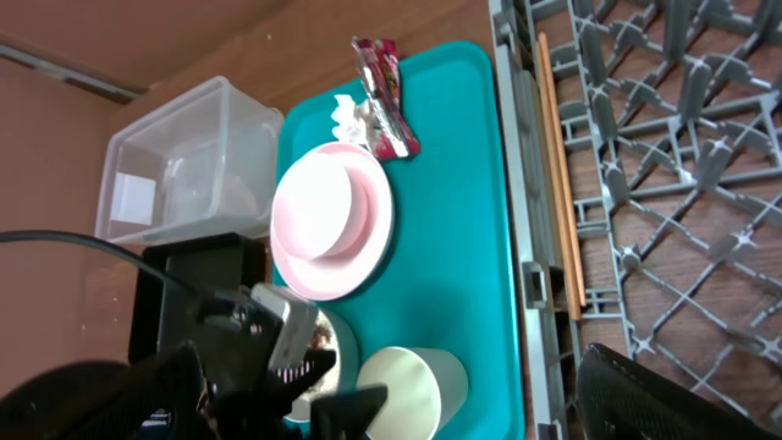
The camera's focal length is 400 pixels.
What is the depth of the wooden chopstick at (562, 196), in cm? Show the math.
True size: about 24.6 cm
Opposite edges: (541, 34), (579, 318)
Size in the image = sqrt((579 - 541)^2 + (318 - 34)^2) = 287 px
Depth = focal length * true size / size in the image = 400 * 24.6 / 287 = 34.3 cm
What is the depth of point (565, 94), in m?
0.35
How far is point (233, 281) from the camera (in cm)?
56.3
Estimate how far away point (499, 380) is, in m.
0.34
